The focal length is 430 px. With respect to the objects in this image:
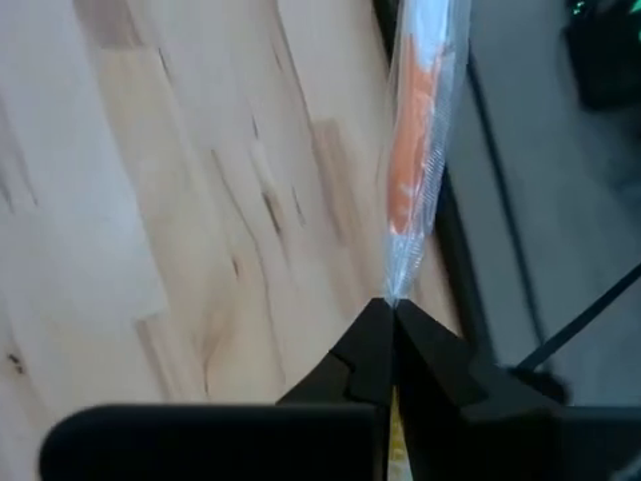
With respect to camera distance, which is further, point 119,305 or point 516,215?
point 516,215

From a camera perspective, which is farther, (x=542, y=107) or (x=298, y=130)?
(x=542, y=107)

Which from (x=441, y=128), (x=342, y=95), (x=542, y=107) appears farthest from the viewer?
(x=542, y=107)

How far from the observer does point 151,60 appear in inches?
10.28

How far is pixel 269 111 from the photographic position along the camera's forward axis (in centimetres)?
30.0

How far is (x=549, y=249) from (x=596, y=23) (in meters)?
1.275

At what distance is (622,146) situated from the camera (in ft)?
8.731

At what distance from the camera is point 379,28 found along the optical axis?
0.366 m

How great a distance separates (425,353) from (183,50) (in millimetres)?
261

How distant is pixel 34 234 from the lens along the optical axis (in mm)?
223

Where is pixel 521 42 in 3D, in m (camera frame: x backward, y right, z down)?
(-2.132, 1.022, -1.009)

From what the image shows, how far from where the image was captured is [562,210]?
86.51 inches

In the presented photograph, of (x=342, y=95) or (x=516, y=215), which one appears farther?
(x=516, y=215)

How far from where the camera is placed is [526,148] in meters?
2.070

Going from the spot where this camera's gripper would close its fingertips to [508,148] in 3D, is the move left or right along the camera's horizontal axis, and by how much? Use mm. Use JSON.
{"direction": "right", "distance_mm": 865}

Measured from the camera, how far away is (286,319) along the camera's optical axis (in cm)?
29.3

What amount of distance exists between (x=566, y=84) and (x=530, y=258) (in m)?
1.083

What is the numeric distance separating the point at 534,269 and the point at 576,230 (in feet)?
1.549

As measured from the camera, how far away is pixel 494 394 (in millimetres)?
59

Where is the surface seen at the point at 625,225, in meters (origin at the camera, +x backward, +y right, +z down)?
(-2.610, 1.936, -0.098)

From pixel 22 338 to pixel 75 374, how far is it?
0.030m

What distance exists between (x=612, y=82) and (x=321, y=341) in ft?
9.028

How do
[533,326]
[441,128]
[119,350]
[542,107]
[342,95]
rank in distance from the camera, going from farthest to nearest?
1. [542,107]
2. [533,326]
3. [342,95]
4. [119,350]
5. [441,128]

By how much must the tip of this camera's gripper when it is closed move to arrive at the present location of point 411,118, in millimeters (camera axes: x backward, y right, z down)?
(-12, 8, -53)

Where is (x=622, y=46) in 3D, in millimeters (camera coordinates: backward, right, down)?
(-2210, 1625, -1045)

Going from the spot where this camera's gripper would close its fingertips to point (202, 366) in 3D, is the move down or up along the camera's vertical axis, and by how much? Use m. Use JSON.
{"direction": "down", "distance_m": 0.055}

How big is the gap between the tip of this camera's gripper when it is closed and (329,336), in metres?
0.208
